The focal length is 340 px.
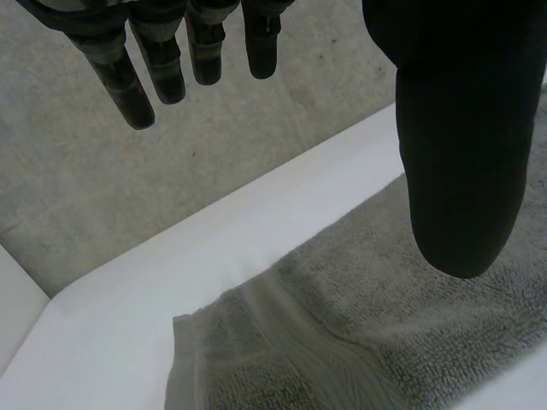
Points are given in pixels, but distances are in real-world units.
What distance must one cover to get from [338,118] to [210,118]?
26.5 cm

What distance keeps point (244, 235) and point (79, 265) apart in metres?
0.346

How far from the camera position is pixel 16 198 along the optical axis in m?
0.563

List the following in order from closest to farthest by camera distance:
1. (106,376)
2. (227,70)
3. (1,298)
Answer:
(106,376) < (1,298) < (227,70)

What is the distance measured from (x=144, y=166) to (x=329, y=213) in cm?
36.1

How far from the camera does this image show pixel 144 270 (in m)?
0.536

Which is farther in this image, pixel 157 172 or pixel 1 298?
pixel 157 172

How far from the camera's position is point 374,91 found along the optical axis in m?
0.709

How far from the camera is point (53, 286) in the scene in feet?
2.007

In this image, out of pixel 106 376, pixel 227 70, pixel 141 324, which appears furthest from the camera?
pixel 227 70

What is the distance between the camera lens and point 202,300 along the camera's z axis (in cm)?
40.5

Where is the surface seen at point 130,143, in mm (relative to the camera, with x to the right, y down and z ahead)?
(-256, -114, 594)

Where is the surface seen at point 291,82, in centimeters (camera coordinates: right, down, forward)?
(3.2, -24.5, 65.2)

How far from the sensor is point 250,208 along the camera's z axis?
0.566m

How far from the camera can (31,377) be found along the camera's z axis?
1.299 feet

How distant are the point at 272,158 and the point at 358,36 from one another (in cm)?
30.0

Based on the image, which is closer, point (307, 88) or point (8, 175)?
point (8, 175)

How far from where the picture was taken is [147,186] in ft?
2.039

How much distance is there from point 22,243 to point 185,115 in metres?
0.363

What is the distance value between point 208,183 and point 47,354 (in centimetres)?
36.7

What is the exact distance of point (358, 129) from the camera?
0.673 m

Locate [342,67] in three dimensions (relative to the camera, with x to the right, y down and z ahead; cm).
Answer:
(13.7, -28.3, 67.5)
